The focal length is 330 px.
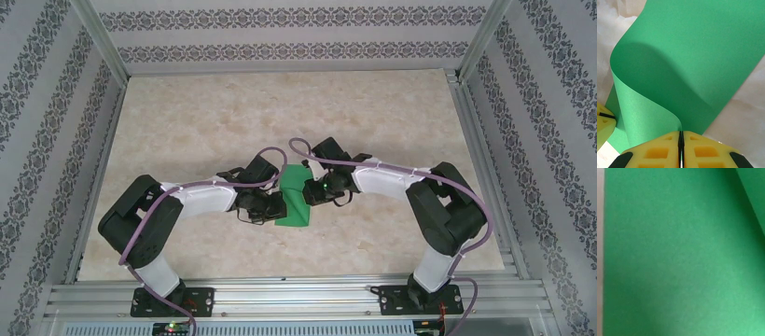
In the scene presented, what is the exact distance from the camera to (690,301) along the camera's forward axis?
8.5 cm

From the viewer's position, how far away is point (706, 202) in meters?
0.08

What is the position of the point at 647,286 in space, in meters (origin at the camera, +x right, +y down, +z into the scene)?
(-0.008, 0.008, 0.078)

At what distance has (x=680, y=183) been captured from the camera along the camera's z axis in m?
0.07

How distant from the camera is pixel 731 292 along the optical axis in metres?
0.09

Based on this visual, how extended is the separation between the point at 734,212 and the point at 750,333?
0.04 meters

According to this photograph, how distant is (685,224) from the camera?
78 mm

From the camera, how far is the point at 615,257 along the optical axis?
0.07 metres

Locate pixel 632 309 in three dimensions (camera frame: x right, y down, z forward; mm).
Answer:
(-11, 13, 77)

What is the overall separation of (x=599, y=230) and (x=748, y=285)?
0.04m

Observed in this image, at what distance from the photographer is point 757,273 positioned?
0.09 m

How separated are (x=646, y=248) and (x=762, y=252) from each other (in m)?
0.03

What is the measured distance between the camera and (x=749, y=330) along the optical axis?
0.10 meters

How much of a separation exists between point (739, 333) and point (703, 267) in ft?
0.08

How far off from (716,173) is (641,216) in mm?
20

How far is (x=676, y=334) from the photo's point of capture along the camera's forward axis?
8.5 centimetres

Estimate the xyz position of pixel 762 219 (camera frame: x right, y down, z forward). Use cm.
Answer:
(1.9, -0.7, 8.0)
